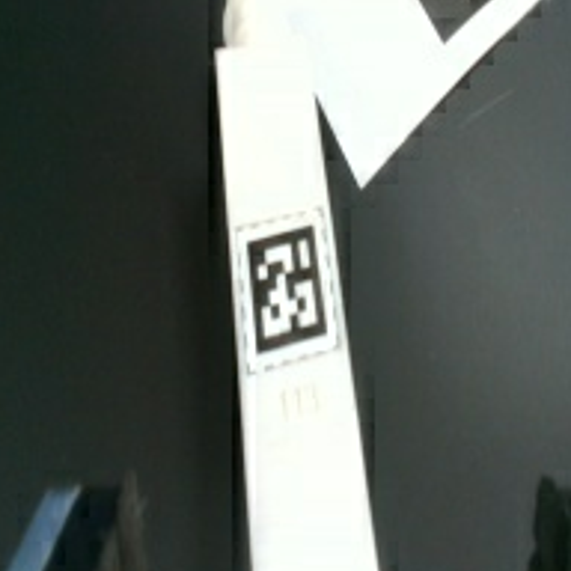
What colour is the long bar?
The long bar is white.
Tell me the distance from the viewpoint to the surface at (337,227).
17.3 centimetres
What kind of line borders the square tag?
A dashed line
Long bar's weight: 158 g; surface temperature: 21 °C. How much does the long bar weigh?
158 g
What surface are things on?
A dark, plain surface
